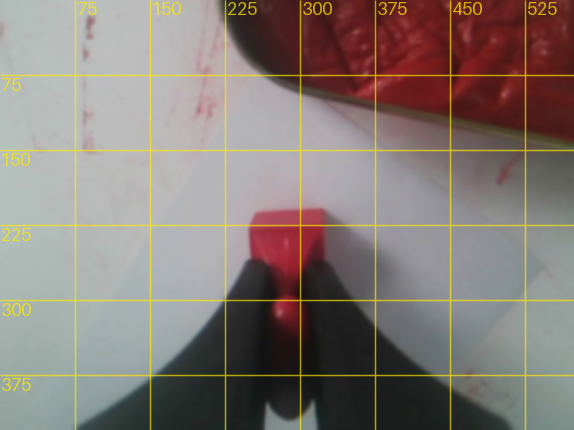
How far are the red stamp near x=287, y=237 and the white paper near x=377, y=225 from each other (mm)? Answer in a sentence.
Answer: Measured in 3D, the distance from the red stamp near x=287, y=237 to the white paper near x=377, y=225 is 27 mm.
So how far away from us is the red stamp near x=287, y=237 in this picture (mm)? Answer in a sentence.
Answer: Along the camera's viewing axis, the red stamp near x=287, y=237 is 116 mm out.
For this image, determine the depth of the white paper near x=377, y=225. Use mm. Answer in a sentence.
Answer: Measured from the camera, the white paper near x=377, y=225 is 126 mm away.
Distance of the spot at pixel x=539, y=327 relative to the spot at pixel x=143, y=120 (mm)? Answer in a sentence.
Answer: The 3D distance between the spot at pixel x=143, y=120 and the spot at pixel x=539, y=327 comes to 126 mm.
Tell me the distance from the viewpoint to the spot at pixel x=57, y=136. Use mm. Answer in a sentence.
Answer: The camera sees the spot at pixel x=57, y=136 at a depth of 123 mm.
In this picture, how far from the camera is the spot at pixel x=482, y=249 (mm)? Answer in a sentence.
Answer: In this image, the depth of the spot at pixel x=482, y=249 is roughly 127 mm.
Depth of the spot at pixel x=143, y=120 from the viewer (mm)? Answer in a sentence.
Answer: Seen from the camera, the spot at pixel x=143, y=120 lies at a depth of 121 mm.
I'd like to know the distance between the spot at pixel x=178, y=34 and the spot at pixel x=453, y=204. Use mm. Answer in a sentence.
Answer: The distance from the spot at pixel x=178, y=34 to the spot at pixel x=453, y=204 is 86 mm.
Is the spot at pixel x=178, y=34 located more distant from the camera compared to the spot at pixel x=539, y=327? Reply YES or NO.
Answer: NO
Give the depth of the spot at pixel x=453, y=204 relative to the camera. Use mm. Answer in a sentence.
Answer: The distance between the lens and the spot at pixel x=453, y=204 is 124 mm.
